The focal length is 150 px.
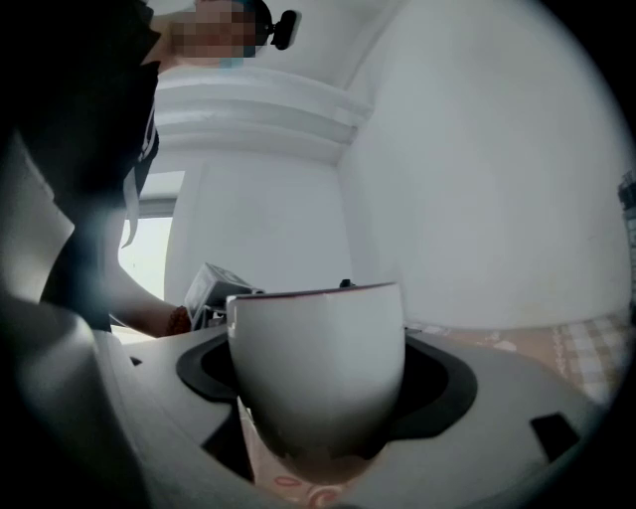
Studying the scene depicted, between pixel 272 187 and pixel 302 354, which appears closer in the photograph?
pixel 302 354

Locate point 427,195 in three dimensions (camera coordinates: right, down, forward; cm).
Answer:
(40.2, -20.6, 45.9)

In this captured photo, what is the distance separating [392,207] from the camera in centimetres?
62.8

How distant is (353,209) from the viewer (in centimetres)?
91.5

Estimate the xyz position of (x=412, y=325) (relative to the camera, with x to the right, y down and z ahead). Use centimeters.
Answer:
(34.7, 27.3, 46.4)

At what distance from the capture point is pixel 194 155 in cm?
71.4

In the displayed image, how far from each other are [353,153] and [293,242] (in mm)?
703

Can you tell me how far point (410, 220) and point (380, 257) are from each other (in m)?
0.24

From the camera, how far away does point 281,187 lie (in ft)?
2.94

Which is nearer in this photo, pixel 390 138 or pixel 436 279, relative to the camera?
pixel 436 279

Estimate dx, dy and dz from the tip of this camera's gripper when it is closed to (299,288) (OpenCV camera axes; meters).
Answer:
(-0.095, 0.150, 0.685)

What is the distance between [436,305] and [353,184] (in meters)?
0.81

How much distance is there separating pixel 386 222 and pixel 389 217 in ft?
0.09

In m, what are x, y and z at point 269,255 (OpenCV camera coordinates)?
(-0.259, 0.024, 0.774)

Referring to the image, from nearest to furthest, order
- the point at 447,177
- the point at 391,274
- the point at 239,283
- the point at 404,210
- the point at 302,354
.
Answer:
the point at 302,354, the point at 239,283, the point at 447,177, the point at 404,210, the point at 391,274

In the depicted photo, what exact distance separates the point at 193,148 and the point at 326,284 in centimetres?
128.6

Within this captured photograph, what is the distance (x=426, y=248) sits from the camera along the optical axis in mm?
477

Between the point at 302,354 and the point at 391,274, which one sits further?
the point at 391,274

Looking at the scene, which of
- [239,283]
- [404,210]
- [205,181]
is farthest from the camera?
[205,181]

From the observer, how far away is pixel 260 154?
898mm

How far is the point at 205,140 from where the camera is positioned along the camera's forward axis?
0.70m

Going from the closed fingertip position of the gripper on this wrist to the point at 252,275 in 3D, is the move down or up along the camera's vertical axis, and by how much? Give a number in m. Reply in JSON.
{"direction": "down", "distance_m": 0.071}

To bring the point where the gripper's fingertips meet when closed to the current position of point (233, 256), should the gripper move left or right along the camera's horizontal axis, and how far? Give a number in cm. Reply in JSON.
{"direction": "left", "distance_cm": 42.6}

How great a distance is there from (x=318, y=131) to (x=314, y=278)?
93.7cm

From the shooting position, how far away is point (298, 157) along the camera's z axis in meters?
1.01

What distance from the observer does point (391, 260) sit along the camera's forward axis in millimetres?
642

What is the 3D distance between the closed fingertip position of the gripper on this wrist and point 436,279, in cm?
53.8
